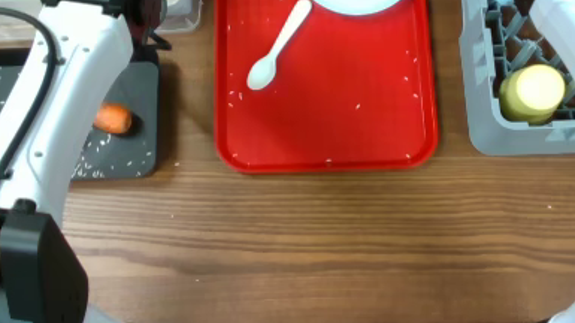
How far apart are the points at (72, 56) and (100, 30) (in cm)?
3.0
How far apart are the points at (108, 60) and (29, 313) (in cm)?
19.2
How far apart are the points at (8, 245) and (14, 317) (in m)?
0.059
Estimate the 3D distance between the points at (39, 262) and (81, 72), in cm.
14.4
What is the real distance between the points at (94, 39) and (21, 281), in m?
0.182
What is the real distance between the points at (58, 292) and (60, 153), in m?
0.092
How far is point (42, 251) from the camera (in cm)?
41.1
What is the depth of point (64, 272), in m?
0.450
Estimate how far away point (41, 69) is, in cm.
48.6
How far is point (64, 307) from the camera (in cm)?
45.8
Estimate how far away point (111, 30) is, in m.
0.518
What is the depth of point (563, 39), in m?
0.489
